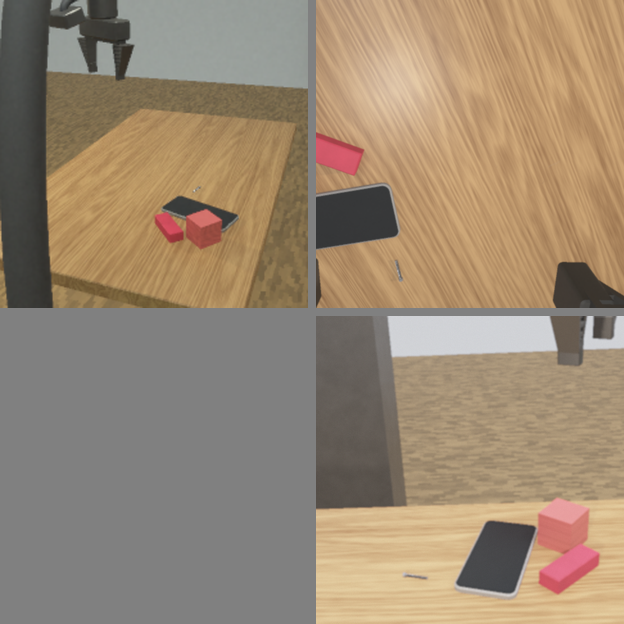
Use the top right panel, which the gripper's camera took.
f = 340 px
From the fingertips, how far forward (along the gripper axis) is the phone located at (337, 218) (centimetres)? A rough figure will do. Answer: 29 cm
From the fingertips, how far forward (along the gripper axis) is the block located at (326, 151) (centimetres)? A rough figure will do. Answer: 28 cm
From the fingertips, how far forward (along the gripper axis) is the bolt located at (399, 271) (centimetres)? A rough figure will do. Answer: 29 cm
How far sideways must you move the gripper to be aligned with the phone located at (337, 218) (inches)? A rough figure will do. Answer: 5 in left
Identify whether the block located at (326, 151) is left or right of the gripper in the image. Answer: Left
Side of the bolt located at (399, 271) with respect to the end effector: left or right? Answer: Left
